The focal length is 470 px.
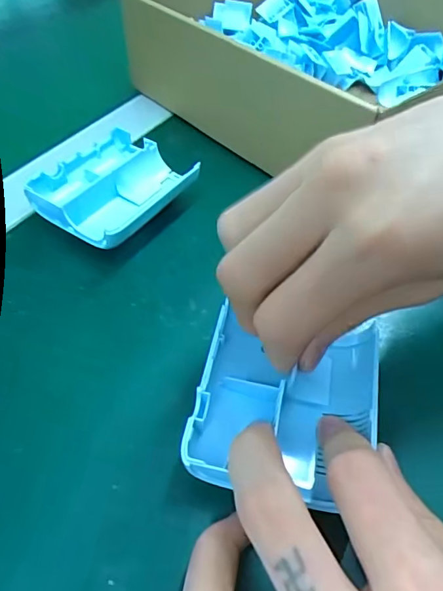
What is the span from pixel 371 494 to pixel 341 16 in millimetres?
432

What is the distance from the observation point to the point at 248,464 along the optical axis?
0.504 feet

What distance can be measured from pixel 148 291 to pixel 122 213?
5.5cm

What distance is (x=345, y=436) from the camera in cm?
18.0

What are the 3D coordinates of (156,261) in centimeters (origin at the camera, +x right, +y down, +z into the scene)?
(-3.7, -1.9, 26.6)

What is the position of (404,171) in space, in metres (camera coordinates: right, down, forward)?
(0.056, -0.038, 0.146)

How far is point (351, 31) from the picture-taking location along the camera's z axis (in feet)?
1.360

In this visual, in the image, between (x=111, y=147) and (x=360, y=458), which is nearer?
(x=360, y=458)

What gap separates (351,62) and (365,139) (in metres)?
0.299

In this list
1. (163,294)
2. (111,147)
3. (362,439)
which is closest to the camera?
(362,439)

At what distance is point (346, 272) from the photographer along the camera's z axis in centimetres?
14.5

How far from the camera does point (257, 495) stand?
0.140 meters

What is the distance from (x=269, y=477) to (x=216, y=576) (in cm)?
3.3

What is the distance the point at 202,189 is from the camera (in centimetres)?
30.7

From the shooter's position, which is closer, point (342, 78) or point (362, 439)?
point (362, 439)

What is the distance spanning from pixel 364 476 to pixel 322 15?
429 mm

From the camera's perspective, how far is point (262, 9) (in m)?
0.416

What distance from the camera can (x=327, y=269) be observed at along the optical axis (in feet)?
0.485

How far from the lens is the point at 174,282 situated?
25.7 cm

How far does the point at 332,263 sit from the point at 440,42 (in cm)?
35.8

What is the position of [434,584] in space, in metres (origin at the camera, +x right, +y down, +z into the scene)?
(0.052, 0.071, 0.117)

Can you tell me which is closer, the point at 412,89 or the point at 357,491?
the point at 357,491

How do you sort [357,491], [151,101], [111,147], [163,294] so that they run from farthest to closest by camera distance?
[151,101] → [111,147] → [163,294] → [357,491]
